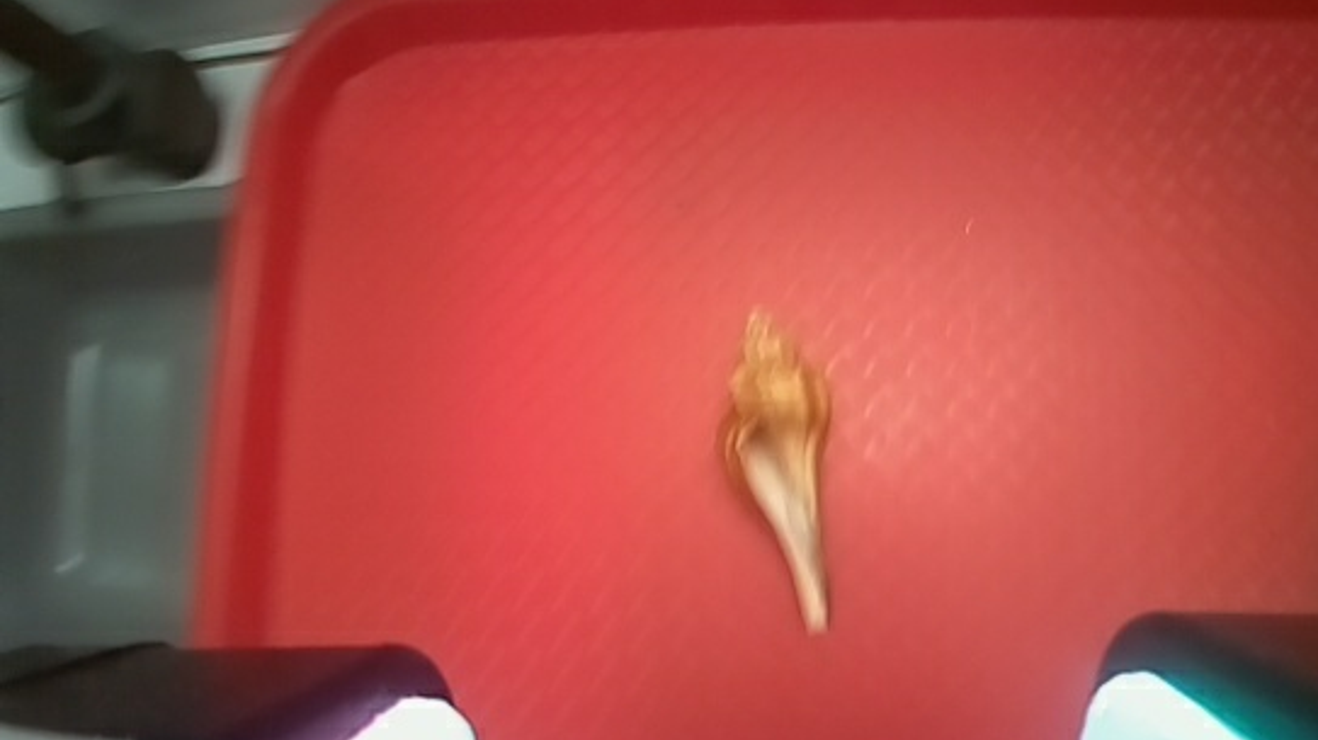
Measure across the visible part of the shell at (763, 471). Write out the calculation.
Real size ≈ 2.5 cm
Edge pixels: (734, 471), (819, 471)
Size in the image = 819 - 734 = 85 px
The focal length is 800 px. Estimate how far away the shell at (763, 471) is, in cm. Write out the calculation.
Distance from the camera = focal length * real size / size in the image = 800 * 2.5 / 85 = 23.5 cm
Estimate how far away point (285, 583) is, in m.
0.247
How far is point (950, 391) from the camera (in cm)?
23.8
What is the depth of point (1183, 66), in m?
0.241
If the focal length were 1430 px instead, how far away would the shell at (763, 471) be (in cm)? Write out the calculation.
Distance from the camera = focal length * real size / size in the image = 1430 * 2.5 / 85 = 42.1 cm
